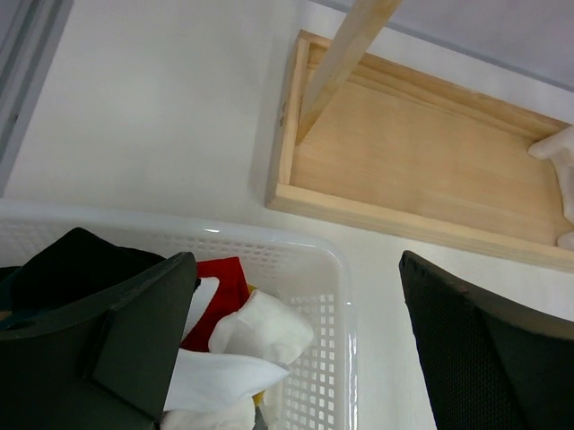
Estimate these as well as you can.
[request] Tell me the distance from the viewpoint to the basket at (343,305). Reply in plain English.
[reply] It's 0.315 meters away.
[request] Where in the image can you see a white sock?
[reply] (261,331)
